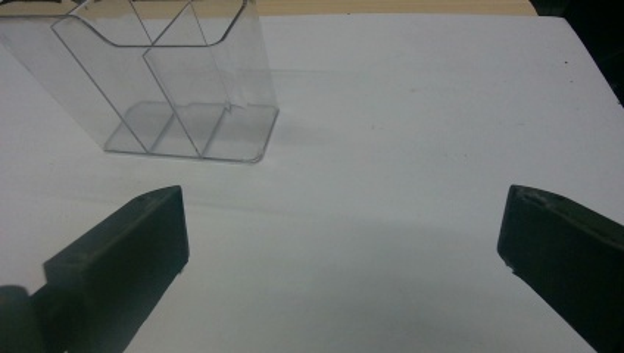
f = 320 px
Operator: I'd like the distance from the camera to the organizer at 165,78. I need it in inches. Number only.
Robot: 7.3
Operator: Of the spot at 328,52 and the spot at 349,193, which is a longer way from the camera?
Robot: spot at 328,52
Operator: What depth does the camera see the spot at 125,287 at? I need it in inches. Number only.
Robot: 2.4
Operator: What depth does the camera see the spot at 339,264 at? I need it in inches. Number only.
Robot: 6.6
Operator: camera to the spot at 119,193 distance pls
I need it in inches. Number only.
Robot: 8.4
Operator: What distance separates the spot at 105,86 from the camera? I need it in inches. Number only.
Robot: 7.9
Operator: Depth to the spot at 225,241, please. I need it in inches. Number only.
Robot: 7.2
